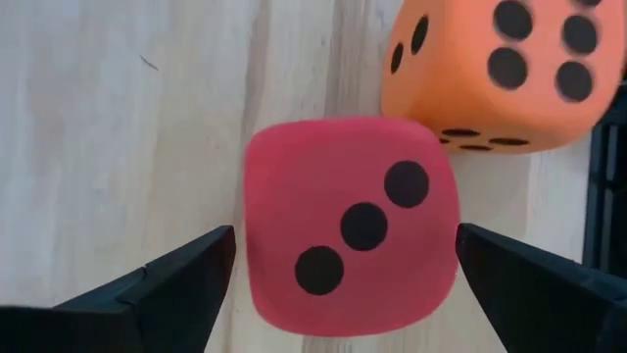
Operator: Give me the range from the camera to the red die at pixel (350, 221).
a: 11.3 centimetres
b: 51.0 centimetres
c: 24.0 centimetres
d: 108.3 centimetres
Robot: a
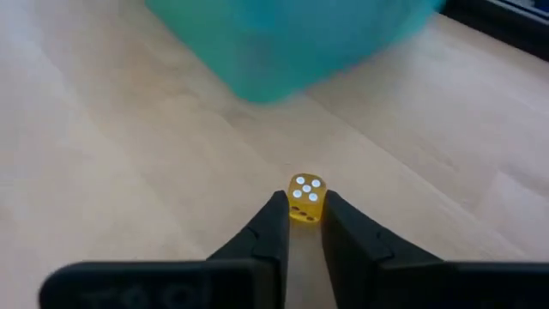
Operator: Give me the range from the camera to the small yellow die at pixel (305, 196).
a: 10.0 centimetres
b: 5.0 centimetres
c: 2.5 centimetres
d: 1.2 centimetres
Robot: a
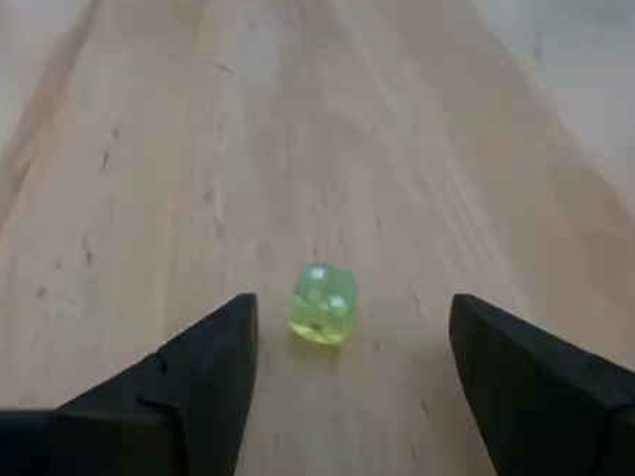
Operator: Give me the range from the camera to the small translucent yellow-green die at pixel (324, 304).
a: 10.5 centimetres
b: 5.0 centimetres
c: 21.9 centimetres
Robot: a
